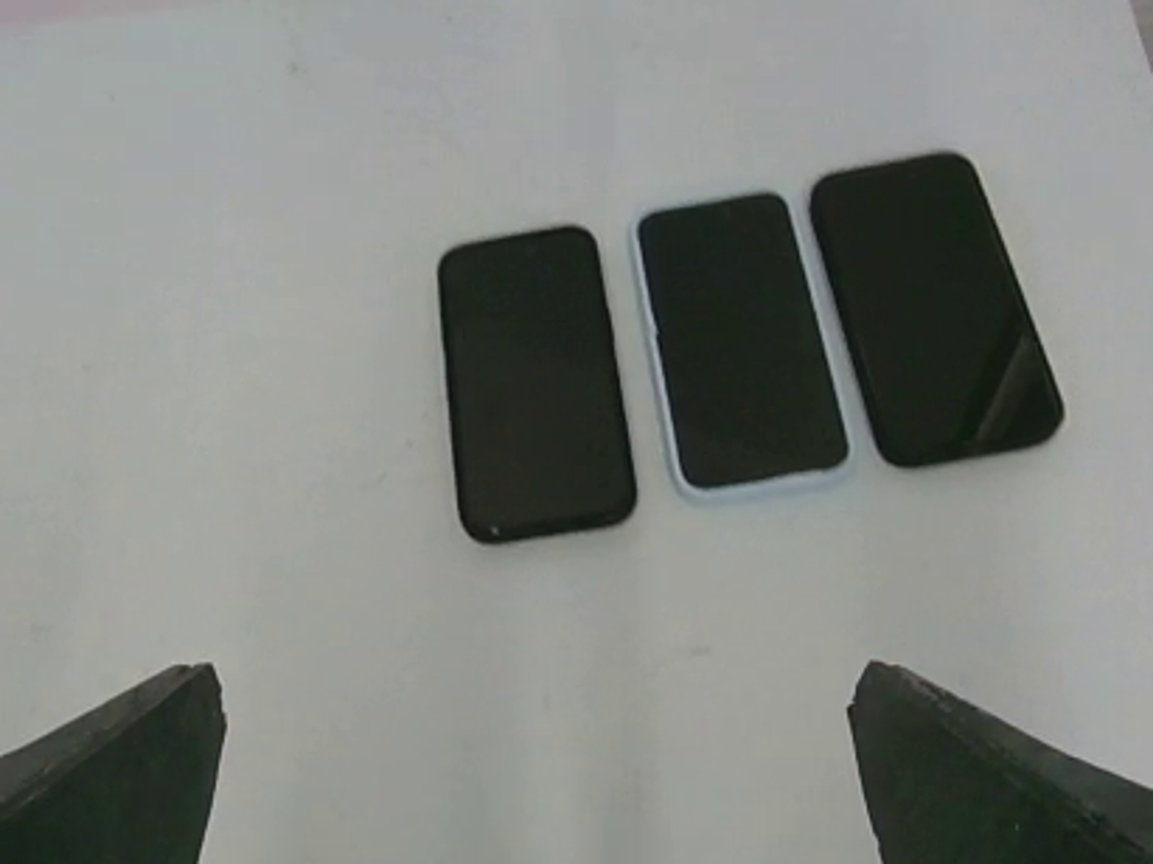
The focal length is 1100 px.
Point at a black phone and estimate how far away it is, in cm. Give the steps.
Pixel: (537, 382)
Endpoints: (449, 397), (619, 371)
Span in the image = sqrt((619 - 449)**2 + (397 - 371)**2) = 172 px
Actual span ~ 7.5 cm
Depth = focal length * actual span / span in the image = 1100 * 7.5 / 172 = 48.0 cm
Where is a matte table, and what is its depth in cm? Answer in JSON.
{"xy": [54, 304], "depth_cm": 53.8}
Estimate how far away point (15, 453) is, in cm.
50.8
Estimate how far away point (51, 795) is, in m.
0.10
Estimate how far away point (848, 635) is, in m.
0.43
